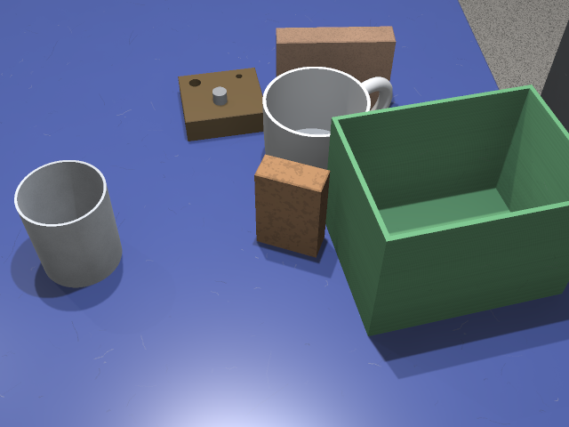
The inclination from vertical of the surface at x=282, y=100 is 1°.
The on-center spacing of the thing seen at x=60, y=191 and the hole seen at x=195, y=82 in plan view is 0.17 m.
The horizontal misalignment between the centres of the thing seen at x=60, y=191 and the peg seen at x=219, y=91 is 0.16 m.
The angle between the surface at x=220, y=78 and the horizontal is 0°.
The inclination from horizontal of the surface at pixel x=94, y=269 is 89°.
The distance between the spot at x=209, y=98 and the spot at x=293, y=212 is 0.15 m.
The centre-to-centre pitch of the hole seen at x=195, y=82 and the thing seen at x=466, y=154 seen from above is 0.23 m.
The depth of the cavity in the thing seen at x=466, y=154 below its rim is 0.09 m.
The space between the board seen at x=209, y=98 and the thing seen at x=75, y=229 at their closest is 0.10 m.
